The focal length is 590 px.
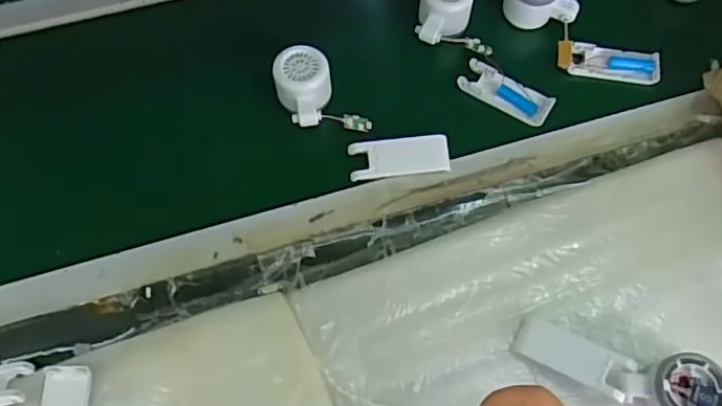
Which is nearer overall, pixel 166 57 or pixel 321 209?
pixel 321 209

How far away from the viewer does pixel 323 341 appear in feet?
1.79

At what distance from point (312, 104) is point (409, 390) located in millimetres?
301

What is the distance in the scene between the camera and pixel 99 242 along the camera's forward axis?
0.76 meters

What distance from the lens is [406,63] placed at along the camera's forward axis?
2.313 feet

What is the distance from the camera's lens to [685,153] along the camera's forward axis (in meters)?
0.61

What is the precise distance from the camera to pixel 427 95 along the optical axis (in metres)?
0.69

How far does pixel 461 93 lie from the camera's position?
26.31 inches

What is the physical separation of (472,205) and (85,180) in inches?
18.62

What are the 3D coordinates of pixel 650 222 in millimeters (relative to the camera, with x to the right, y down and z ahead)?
(288, 19, 576)

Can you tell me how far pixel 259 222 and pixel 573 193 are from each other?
323 mm

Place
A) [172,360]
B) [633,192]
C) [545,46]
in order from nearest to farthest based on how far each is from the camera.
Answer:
[172,360], [633,192], [545,46]

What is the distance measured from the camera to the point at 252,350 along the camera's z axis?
1.765ft

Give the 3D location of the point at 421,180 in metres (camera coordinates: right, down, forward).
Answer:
(0.064, -0.023, 0.613)

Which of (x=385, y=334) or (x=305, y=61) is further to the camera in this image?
(x=305, y=61)

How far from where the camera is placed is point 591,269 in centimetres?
56.4

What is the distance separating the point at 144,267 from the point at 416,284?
0.869ft

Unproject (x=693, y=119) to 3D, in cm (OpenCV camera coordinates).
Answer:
(36.5, -9.1, 63.6)

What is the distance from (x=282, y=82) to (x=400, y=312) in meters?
0.27

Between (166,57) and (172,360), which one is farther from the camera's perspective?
(166,57)

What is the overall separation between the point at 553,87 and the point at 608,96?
0.06 metres

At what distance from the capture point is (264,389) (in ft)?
1.73

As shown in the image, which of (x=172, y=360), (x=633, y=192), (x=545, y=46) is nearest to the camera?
(x=172, y=360)
